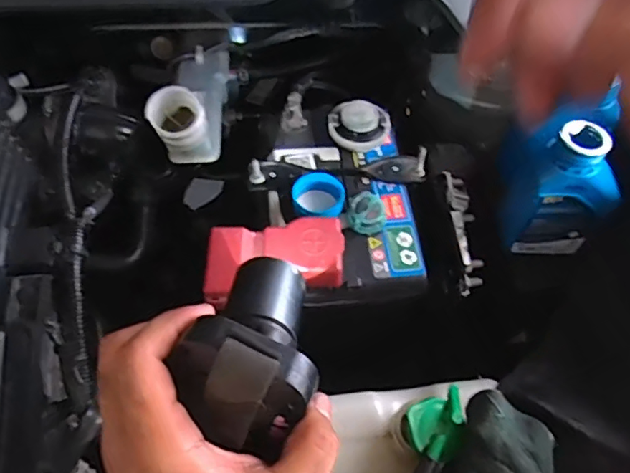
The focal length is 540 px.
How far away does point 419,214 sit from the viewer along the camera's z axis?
495 millimetres

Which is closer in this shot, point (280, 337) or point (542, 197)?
point (280, 337)

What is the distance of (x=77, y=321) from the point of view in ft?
1.453

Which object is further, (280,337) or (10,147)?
(10,147)

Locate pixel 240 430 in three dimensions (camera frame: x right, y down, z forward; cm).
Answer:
(-3.4, 8.9, 25.1)

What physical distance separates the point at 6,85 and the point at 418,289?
366mm

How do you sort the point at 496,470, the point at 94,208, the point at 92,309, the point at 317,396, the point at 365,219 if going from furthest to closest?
the point at 92,309 → the point at 94,208 → the point at 365,219 → the point at 496,470 → the point at 317,396

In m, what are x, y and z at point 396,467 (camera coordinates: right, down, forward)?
(0.058, 0.163, 0.382)

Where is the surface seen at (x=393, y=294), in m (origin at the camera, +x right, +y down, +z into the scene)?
(0.061, 0.045, 0.424)

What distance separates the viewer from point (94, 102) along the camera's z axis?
526mm

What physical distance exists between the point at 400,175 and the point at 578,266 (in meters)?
0.183

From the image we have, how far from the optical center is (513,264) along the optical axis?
0.527 m

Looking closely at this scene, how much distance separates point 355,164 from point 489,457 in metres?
0.256

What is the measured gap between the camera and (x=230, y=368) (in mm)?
229

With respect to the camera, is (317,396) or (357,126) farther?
(357,126)

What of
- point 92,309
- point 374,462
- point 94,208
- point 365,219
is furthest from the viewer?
point 92,309

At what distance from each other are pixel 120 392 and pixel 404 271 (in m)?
0.239

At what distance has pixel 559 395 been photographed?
0.383 metres

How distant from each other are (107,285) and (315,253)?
0.346m

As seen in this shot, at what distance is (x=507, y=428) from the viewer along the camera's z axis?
34.5 centimetres

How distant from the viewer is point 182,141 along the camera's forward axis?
0.419m

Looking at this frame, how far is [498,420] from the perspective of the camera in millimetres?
347

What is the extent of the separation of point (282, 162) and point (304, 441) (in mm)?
281
